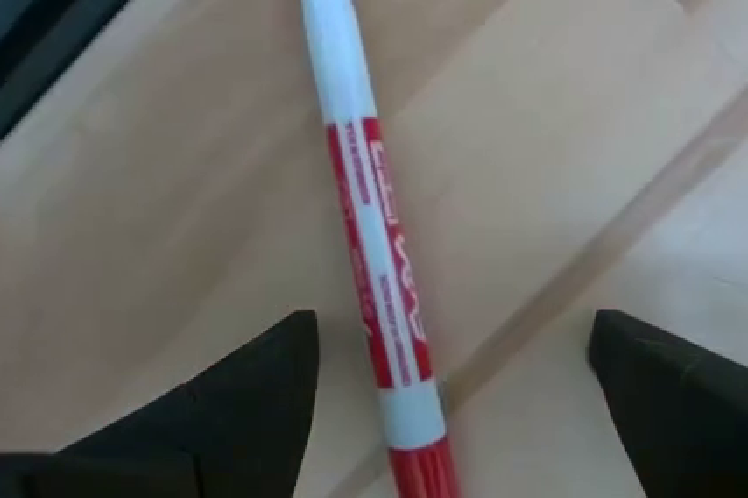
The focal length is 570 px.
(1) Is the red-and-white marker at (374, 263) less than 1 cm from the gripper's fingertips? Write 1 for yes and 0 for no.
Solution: 0
